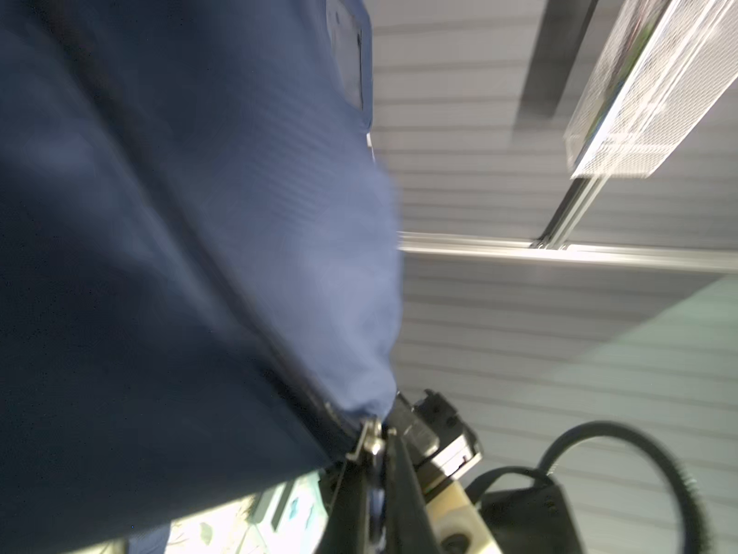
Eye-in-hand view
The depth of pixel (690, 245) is 73.9 cm.
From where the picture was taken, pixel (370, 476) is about 7.8 cm away.
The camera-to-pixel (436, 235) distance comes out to 90.7 cm.
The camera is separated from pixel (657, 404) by 66.1 cm.
